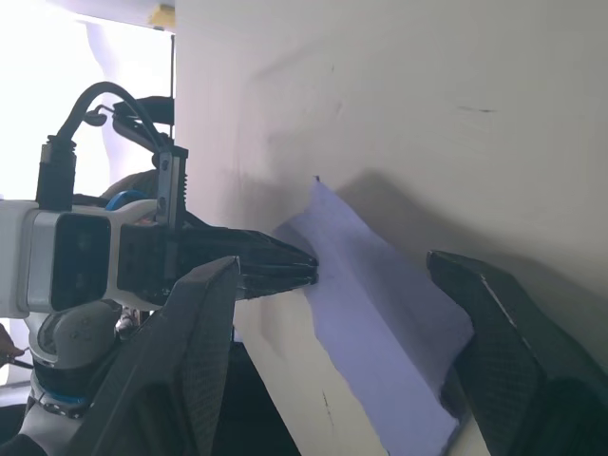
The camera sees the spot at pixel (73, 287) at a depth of 163 millimetres.
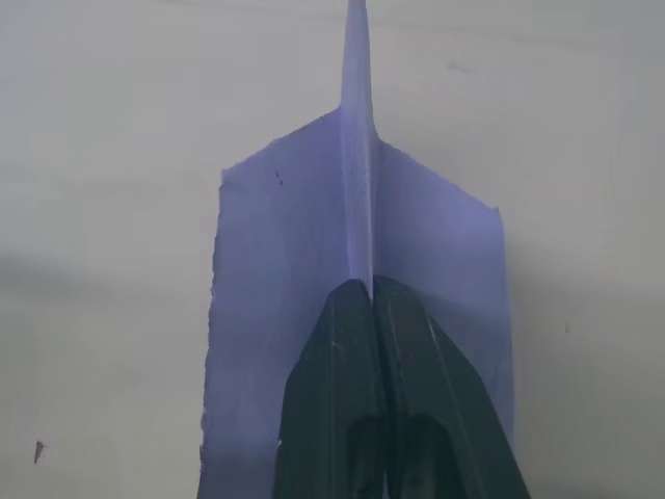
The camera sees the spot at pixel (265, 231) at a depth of 118 millimetres.
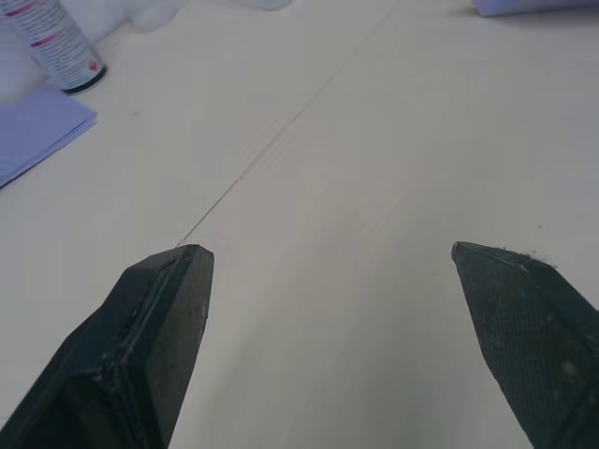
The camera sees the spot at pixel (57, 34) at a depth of 427 millimetres.
